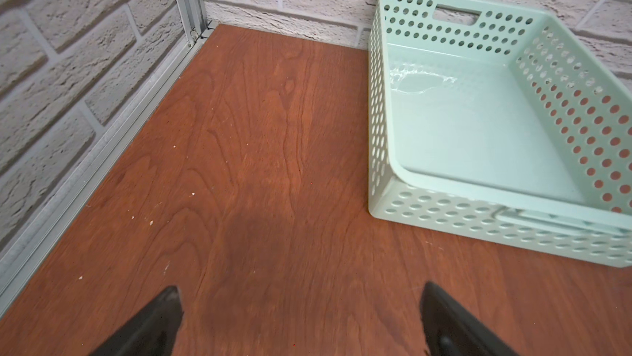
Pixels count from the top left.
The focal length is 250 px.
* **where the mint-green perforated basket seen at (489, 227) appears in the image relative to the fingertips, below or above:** Above
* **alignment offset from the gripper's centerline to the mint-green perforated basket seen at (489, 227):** Right 156 millimeters; down 60 millimeters
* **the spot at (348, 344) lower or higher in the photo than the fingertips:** Lower
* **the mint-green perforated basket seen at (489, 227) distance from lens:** 206 millimeters
